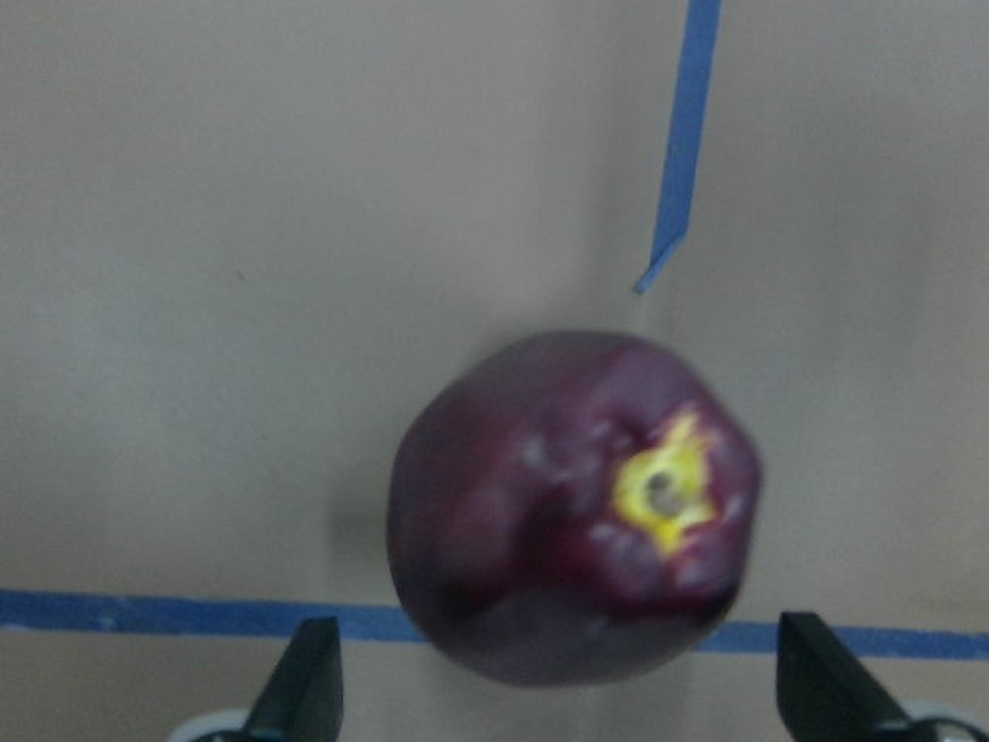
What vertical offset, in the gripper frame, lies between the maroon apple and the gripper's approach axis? up: 3.7 centimetres
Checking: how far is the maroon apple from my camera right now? 14.4 centimetres
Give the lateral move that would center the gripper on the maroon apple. right: 0.3 centimetres
